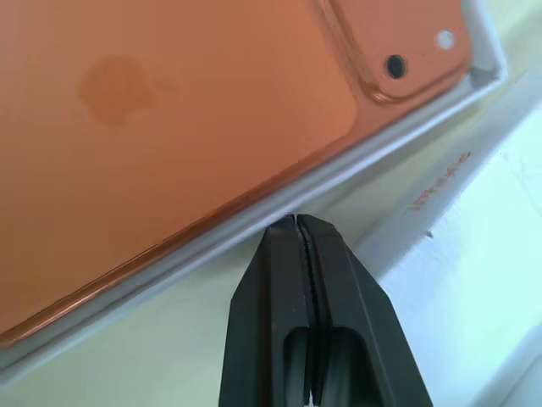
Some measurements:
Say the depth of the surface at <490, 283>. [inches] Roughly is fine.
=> roughly 4in
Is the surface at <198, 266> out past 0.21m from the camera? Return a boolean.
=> false
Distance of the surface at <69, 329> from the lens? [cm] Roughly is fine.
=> roughly 8cm
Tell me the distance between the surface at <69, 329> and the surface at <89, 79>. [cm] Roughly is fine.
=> roughly 6cm
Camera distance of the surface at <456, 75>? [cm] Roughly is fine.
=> roughly 10cm
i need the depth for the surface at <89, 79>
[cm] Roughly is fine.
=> roughly 8cm
